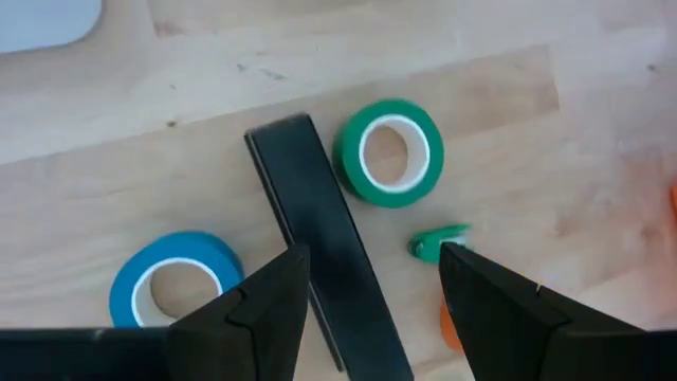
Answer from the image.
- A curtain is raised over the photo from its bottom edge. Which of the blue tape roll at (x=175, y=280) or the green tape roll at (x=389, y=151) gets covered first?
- the blue tape roll
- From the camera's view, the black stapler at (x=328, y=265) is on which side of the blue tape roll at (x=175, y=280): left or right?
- right
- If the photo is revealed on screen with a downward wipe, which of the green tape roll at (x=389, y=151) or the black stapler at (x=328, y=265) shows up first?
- the green tape roll
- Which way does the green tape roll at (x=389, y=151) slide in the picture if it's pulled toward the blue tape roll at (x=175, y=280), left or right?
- left
